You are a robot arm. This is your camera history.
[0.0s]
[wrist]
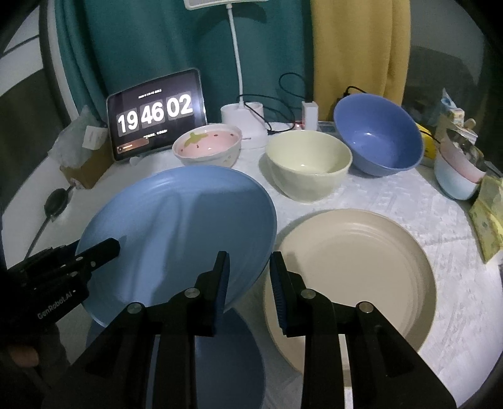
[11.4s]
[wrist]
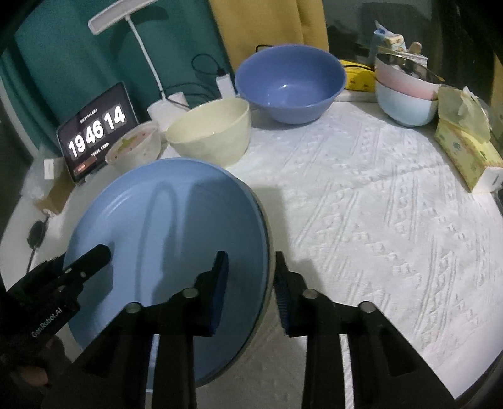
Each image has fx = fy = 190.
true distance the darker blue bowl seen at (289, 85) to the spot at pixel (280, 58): 5.4 centimeters
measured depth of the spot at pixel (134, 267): 14.9 centimeters
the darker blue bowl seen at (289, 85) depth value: 28.4 centimeters
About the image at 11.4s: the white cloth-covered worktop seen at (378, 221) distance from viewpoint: 15.3 centimeters
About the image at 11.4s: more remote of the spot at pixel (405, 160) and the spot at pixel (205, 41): The spot at pixel (205, 41)
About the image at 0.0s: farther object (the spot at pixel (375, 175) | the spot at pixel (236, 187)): The spot at pixel (375, 175)
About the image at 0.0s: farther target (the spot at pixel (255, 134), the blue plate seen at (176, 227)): The spot at pixel (255, 134)
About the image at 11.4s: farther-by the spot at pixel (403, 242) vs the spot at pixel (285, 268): 3.3 centimeters
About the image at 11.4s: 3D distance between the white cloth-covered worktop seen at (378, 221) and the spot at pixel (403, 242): 3.4 centimeters
